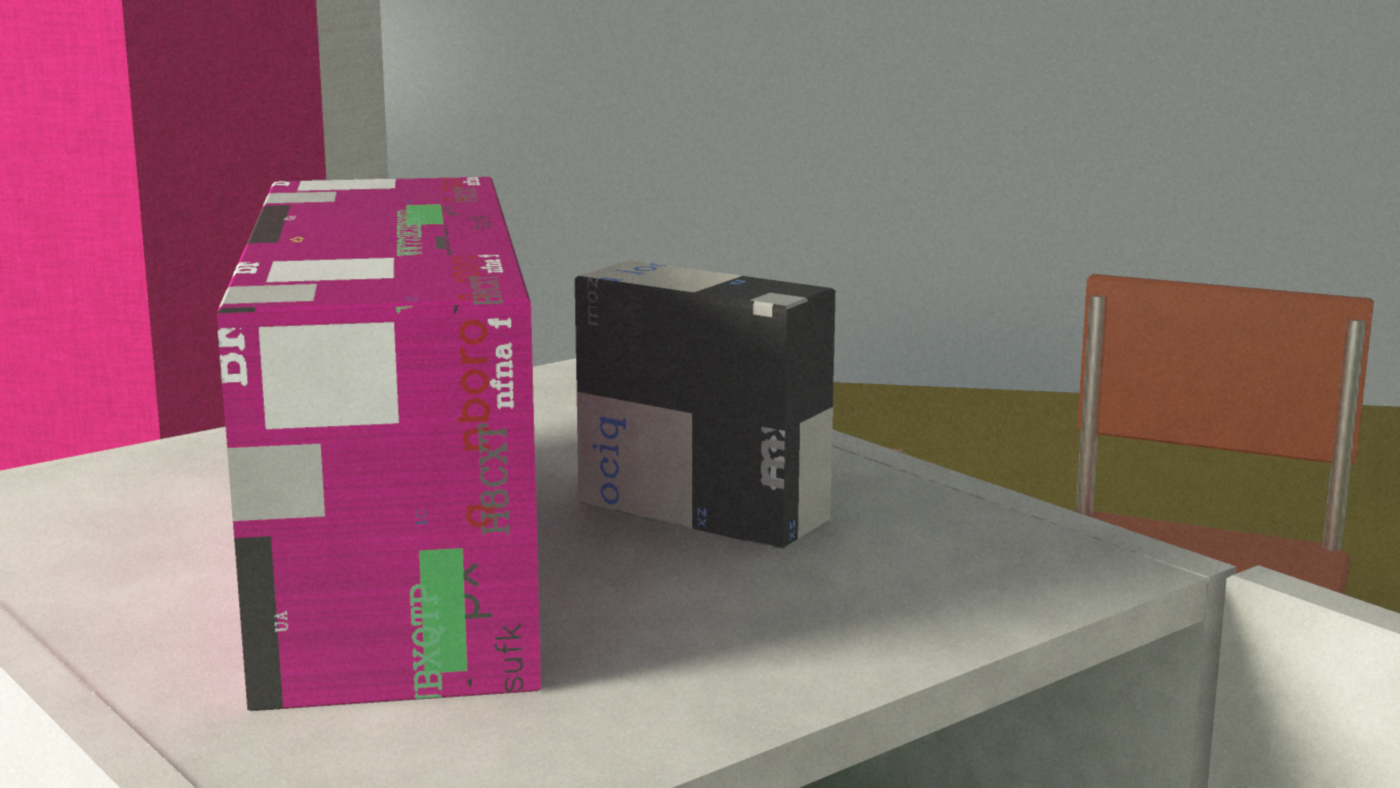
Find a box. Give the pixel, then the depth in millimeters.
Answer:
(381, 445), 386 millimeters

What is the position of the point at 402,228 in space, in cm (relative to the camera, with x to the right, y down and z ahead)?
(-7.8, -4.4, 46.1)

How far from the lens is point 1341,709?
458 mm

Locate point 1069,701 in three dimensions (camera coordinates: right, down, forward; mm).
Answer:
(111, 92, 525)

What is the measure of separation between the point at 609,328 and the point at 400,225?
0.075 metres

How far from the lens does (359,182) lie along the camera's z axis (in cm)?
53.3

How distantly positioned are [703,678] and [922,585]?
0.083 metres

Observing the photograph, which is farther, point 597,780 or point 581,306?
point 581,306

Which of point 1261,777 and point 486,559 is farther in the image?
point 1261,777

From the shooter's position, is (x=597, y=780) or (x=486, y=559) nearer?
(x=597, y=780)

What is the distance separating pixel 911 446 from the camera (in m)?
4.667

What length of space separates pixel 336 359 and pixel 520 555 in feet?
0.201

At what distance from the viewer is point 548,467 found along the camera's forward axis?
0.567 m

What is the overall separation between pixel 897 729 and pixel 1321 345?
237.9 centimetres

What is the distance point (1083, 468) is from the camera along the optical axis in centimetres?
279.9

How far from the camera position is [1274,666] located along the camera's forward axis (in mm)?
472

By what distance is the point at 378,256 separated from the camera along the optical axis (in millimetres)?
426

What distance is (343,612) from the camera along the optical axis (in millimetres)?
395
